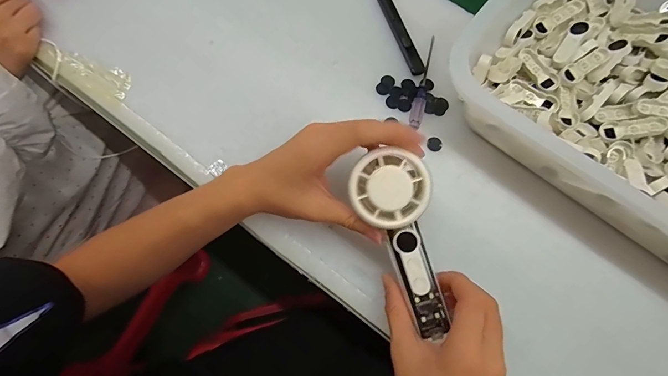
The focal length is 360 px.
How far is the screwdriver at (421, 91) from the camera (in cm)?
38.1
